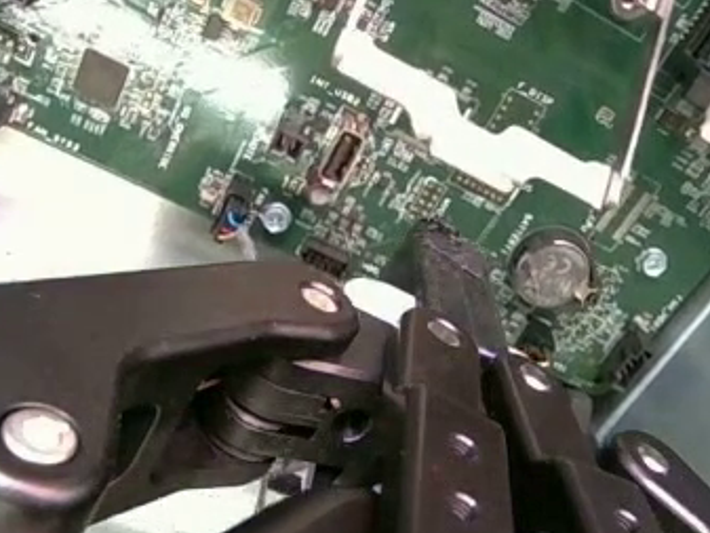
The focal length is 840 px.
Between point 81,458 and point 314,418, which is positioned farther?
point 314,418

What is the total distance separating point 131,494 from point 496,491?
43mm

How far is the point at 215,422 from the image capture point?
11.1cm

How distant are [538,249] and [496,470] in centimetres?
12.8

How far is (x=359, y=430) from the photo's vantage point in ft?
0.380

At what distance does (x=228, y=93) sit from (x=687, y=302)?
0.135m

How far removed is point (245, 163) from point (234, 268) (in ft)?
0.334

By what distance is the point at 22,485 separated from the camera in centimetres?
6.6

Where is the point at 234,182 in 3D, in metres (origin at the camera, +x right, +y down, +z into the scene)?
(-0.030, -0.021, 0.214)

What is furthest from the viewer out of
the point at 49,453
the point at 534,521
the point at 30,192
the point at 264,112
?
the point at 30,192

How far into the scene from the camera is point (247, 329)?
103 millimetres

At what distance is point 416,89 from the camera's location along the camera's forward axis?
0.495 ft

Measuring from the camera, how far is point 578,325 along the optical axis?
0.233 metres

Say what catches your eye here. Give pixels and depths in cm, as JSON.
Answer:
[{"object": "coin battery", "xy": [550, 268], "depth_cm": 21.8}]

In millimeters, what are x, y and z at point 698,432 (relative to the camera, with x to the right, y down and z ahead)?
(87, 42, 206)

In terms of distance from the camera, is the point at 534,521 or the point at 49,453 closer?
the point at 49,453

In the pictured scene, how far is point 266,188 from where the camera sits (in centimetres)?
21.5

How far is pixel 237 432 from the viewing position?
0.111 m
